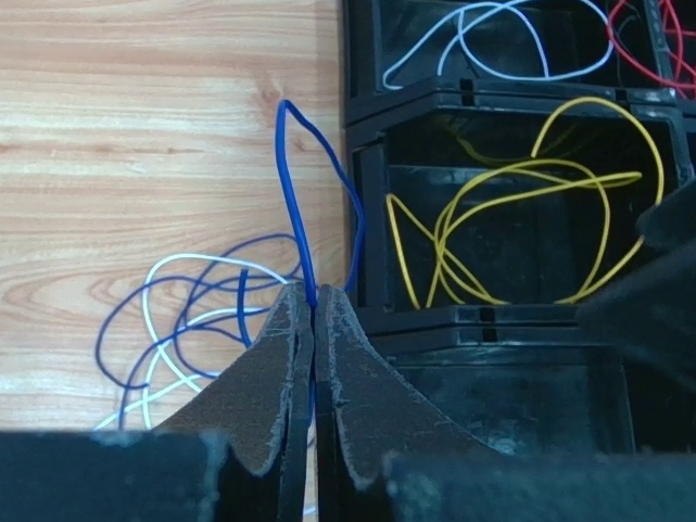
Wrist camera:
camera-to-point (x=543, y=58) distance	47 cm.
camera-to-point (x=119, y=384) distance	37 cm.
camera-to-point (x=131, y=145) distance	40 cm.
